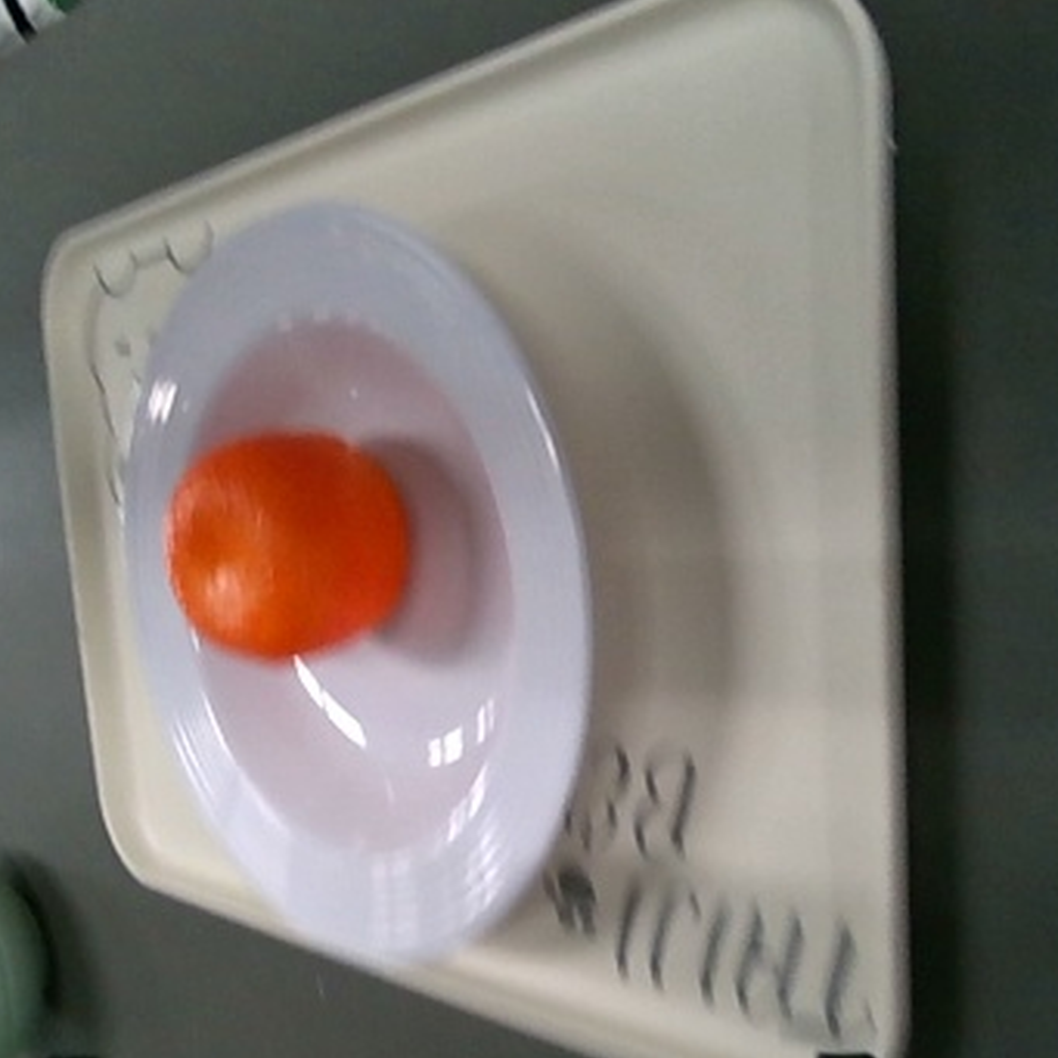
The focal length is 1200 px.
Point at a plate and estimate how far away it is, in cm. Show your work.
Location: (380, 777)
Endpoints: (301, 209), (416, 960)
Size in pixels = √((416 - 301)² + (960 - 209)²) = 760 px
Real size ≈ 22.1 cm
Depth = focal length · real size / size in pixels = 1200 · 22.1 / 760 = 34.9 cm
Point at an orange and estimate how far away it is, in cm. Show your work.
Location: (283, 525)
Endpoints: (168, 569), (404, 517)
Size in pixels = √((404 - 168)² + (569 - 517)²) = 242 px
Real size ≈ 7.0 cm
Depth = focal length · real size / size in pixels = 1200 · 7.0 / 242 = 34.7 cm
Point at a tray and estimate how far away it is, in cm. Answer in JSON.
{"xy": [656, 178], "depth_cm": 28.9}
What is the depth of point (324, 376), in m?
0.384
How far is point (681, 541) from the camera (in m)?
0.304
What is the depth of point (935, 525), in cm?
26.0
